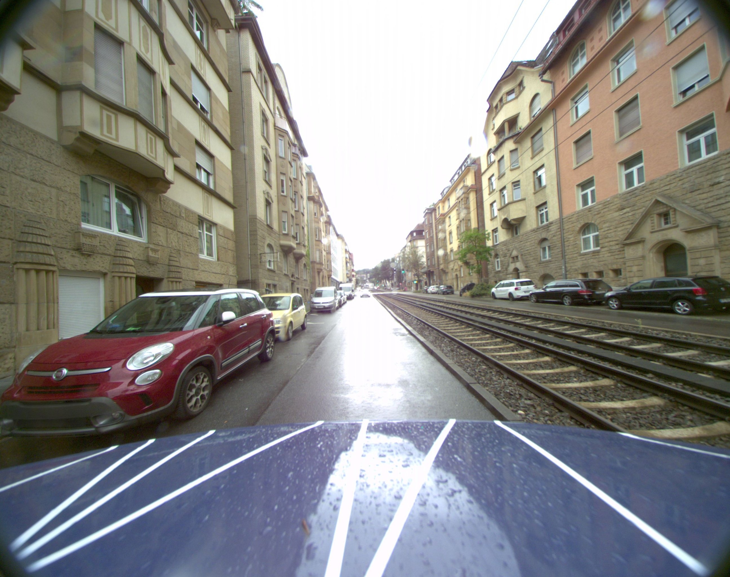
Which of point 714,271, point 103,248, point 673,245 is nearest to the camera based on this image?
point 103,248

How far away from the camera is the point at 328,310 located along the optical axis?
57.0 feet

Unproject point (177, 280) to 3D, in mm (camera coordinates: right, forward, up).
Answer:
(-6678, 9045, 395)

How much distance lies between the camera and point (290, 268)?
2350cm

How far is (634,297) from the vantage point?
1114 centimetres

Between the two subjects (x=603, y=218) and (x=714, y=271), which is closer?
(x=714, y=271)

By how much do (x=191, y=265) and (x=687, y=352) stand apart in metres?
14.7

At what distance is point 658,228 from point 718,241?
8.48ft

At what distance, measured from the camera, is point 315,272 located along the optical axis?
35896mm

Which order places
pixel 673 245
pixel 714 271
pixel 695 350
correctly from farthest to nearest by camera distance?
pixel 673 245 > pixel 714 271 > pixel 695 350

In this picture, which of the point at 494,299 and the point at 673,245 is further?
the point at 494,299

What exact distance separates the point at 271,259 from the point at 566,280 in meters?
23.3

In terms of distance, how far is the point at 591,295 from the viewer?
44.3 ft

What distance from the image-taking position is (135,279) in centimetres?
766

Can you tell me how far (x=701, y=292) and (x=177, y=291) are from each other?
735 inches

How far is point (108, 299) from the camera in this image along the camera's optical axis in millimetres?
6781

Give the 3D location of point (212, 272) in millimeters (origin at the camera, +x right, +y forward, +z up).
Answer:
(-6892, 11461, 842)

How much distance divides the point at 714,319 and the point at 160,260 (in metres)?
19.4

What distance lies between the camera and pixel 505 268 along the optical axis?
29.7 meters

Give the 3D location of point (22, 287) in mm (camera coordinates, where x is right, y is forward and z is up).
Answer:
(-6777, 5059, 76)

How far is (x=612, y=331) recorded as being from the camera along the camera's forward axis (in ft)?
25.2

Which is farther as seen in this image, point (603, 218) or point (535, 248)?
point (535, 248)

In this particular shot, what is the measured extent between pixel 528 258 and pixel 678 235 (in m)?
12.3
